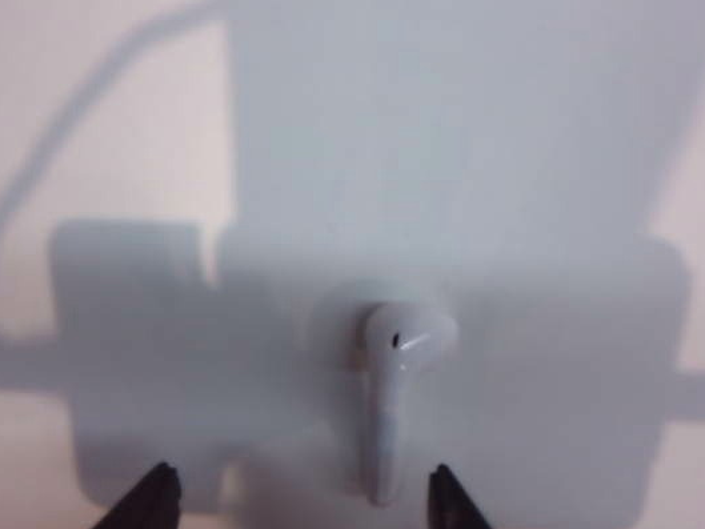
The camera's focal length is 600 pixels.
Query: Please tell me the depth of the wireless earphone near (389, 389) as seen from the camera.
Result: ~4.9 inches.
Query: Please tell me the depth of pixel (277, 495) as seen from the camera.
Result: ~5.3 inches.
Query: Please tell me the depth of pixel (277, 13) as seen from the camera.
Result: ~4.1 inches.
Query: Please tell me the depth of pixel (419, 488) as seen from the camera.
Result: ~5.2 inches.
